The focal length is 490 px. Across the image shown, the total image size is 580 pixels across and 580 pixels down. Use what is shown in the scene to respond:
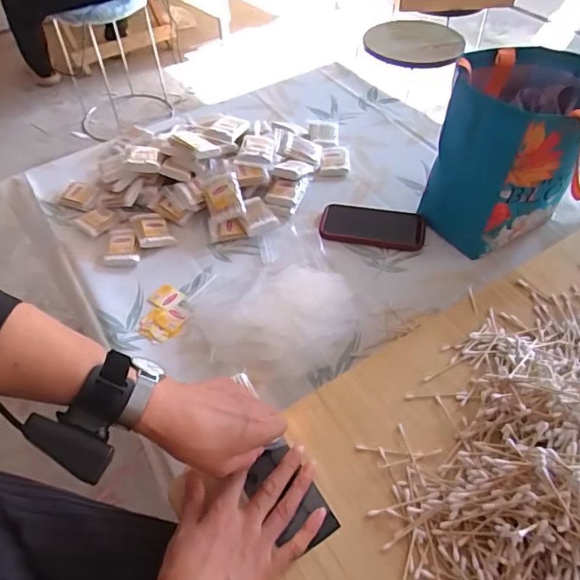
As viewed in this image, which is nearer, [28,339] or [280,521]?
[28,339]

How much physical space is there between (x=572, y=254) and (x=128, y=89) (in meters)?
2.13

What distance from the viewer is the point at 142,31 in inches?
91.58

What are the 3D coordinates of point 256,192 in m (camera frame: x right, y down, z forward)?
(-0.062, -0.180, 0.900)

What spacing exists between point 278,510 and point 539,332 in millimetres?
392

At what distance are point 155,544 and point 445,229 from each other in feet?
2.05

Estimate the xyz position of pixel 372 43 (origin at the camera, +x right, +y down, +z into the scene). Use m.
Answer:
(0.259, -0.774, 1.530)

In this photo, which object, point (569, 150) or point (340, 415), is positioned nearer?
point (340, 415)

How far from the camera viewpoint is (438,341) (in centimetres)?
61.3

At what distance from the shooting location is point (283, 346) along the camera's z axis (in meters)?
0.66

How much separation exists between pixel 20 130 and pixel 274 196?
1647 millimetres

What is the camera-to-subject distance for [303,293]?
2.331 ft

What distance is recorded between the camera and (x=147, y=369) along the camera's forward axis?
40.9 centimetres

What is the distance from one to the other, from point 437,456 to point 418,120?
80.8cm

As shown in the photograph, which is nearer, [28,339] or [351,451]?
[28,339]

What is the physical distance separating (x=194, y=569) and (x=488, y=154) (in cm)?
61.3

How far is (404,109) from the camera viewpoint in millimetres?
1118

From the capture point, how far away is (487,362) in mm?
587

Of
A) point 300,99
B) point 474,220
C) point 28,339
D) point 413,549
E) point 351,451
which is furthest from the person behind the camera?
point 300,99

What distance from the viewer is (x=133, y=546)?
453 millimetres

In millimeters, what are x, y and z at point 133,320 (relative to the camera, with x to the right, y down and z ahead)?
(-233, 45, 723)

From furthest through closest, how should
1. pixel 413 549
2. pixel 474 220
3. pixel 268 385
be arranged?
pixel 474 220
pixel 268 385
pixel 413 549

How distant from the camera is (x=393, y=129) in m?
1.04
